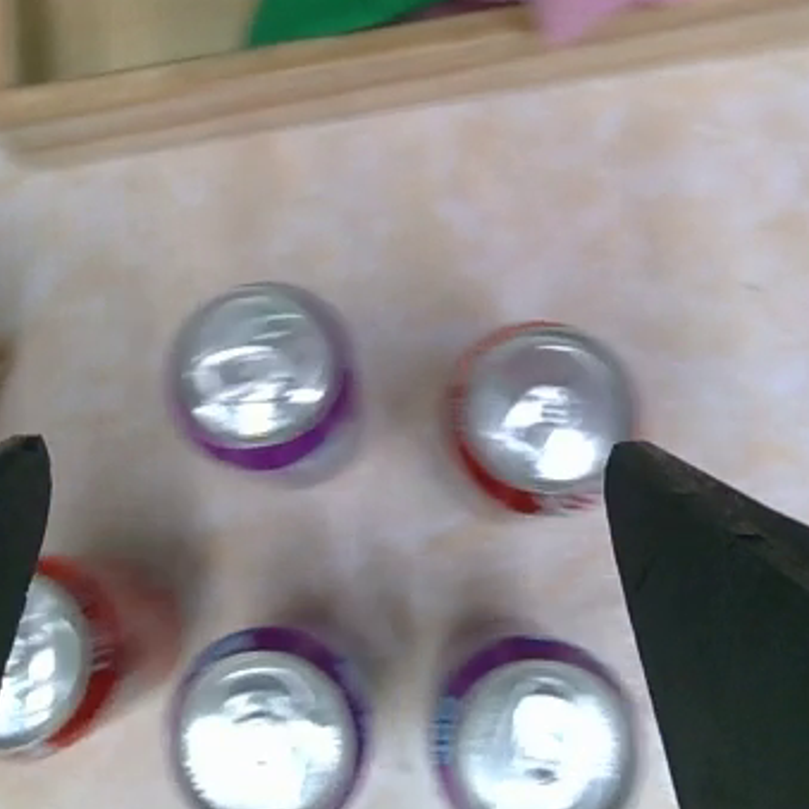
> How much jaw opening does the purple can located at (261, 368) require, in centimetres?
6.1 cm.
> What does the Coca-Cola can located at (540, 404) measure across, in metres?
0.058 m.
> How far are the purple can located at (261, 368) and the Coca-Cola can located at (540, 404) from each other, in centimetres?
9.0 cm.
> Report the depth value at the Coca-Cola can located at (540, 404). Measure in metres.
0.297 m.
